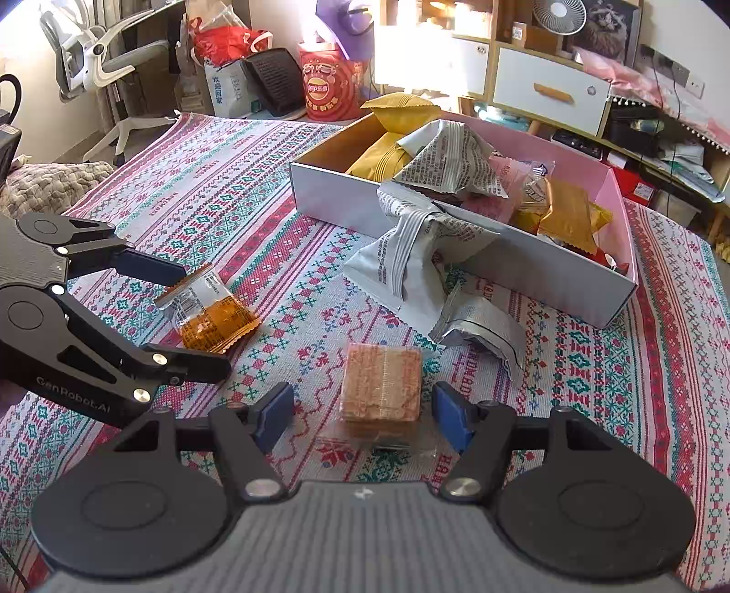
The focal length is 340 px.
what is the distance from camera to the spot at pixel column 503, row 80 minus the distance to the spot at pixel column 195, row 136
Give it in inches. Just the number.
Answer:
16.0
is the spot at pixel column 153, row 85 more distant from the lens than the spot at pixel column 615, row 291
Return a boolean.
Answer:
true
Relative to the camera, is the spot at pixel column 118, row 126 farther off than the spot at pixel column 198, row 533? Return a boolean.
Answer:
true
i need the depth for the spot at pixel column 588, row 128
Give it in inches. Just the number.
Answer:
31.1
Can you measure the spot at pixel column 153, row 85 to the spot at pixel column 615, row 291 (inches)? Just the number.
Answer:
84.7
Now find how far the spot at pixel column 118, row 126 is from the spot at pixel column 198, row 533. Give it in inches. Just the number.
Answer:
77.7
